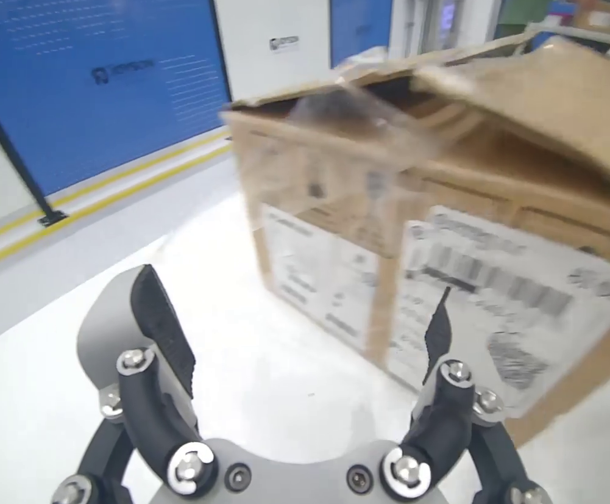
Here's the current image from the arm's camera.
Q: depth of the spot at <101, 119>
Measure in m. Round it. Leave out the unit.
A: 1.6
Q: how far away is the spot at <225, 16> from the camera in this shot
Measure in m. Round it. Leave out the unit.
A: 2.0
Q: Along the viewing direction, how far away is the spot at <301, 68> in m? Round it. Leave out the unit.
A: 2.7
